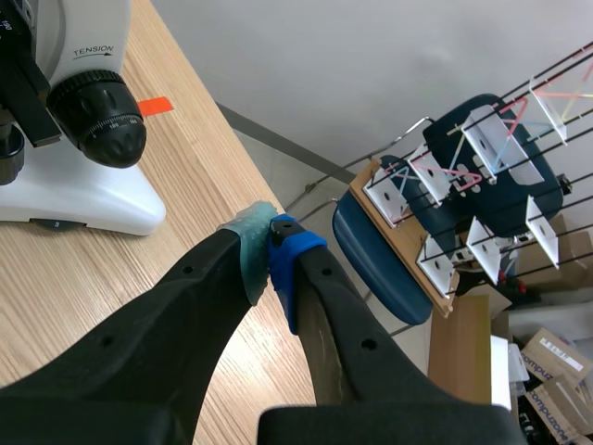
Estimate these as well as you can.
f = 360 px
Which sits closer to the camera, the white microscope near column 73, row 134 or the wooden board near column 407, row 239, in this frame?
The white microscope

